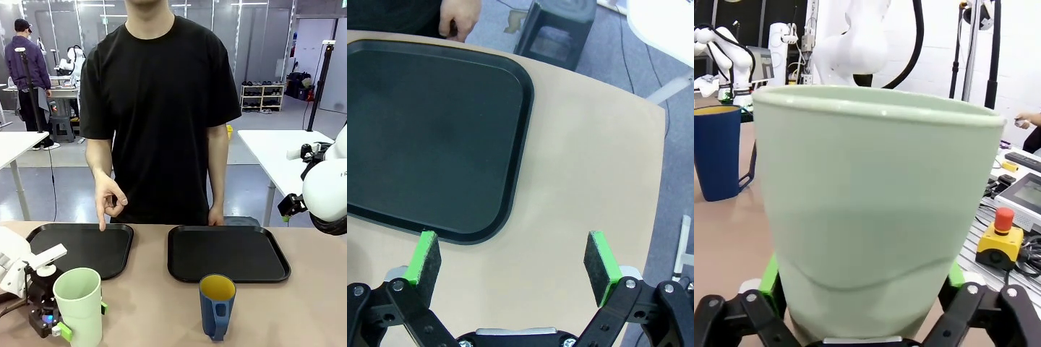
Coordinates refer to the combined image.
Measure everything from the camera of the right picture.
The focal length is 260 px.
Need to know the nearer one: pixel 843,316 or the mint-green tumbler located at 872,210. mint-green tumbler located at 872,210
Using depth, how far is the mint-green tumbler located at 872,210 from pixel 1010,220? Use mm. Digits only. 448
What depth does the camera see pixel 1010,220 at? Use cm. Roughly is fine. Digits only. 42
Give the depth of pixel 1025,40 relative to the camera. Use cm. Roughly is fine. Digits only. 179
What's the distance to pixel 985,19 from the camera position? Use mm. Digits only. 898
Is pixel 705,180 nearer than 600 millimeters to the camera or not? yep
